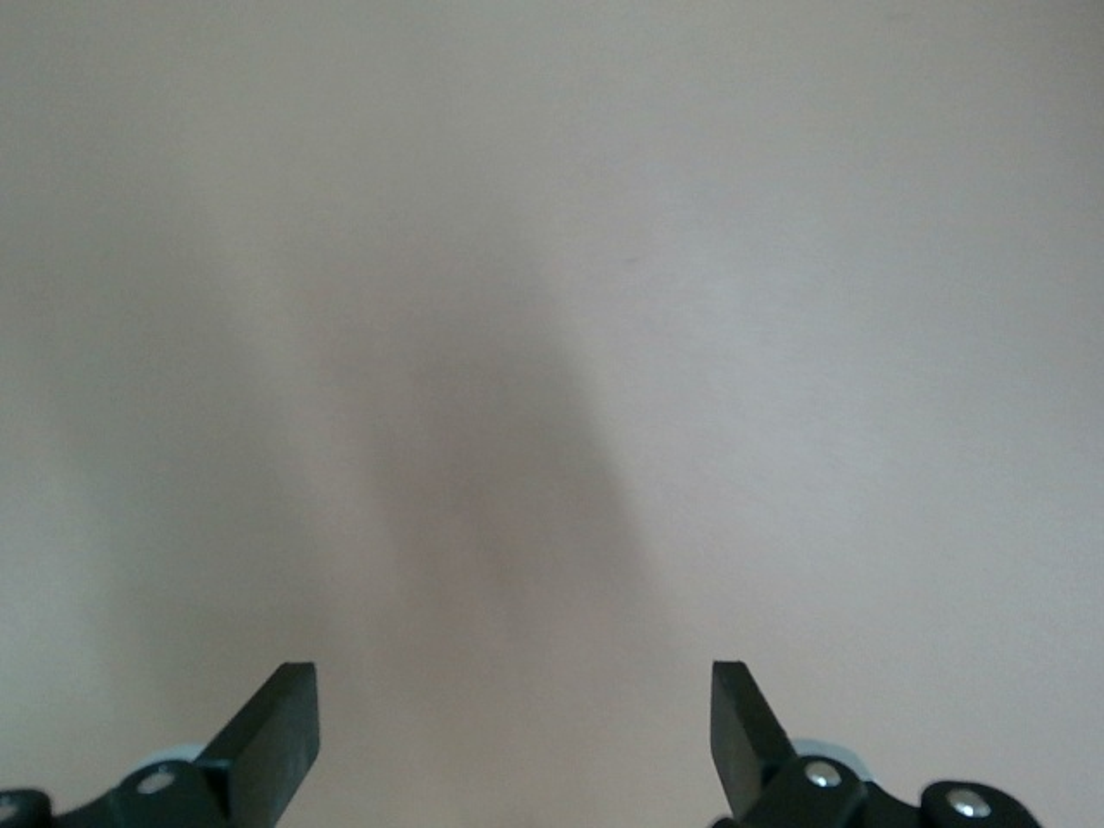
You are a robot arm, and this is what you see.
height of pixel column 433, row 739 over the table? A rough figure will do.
0 mm
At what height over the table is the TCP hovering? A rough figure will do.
204 mm
